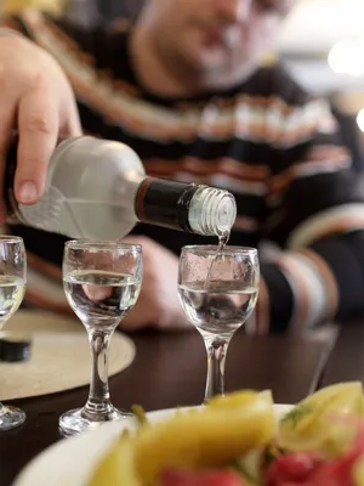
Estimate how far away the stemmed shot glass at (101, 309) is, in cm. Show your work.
Edges: (102, 242), (97, 426)
Physical size: about 14.3 cm
Size in the image = sqrt((102 - 97)^2 + (426 - 242)^2) = 184 px
Focal length: about 680 px
Depth = focal length * physical size / size in the image = 680 * 14.3 / 184 = 52.8 cm
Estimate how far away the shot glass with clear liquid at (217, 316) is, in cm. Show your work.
Edges: (206, 245), (206, 400)
Physical size: about 11.7 cm
Size in the image = 400 - 245 = 155 px
Depth = focal length * physical size / size in the image = 680 * 11.7 / 155 = 51.3 cm
